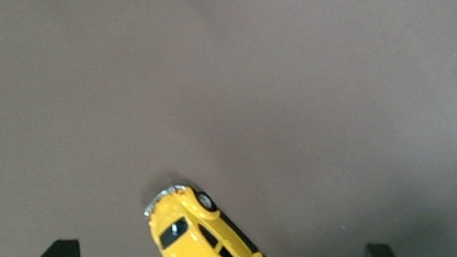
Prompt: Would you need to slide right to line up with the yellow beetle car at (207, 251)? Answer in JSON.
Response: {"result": false}

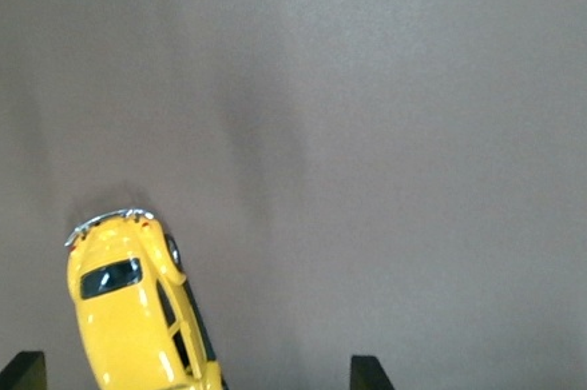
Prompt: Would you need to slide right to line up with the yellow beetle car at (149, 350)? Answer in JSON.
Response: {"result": false}

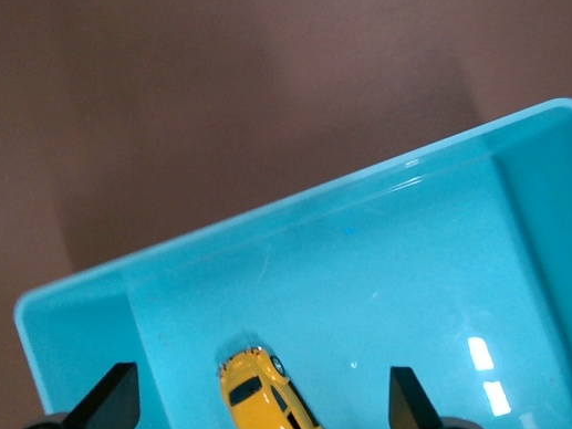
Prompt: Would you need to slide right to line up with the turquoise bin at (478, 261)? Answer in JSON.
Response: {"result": true}

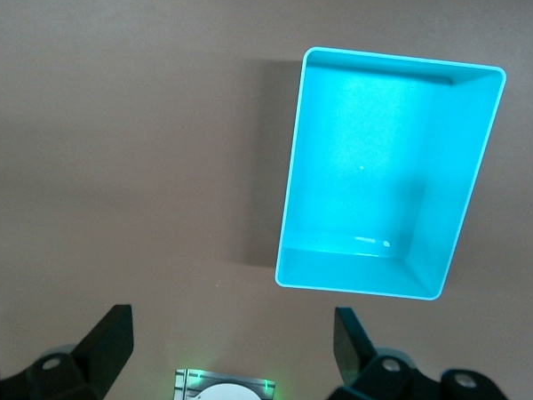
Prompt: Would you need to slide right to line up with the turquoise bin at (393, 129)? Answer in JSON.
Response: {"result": true}

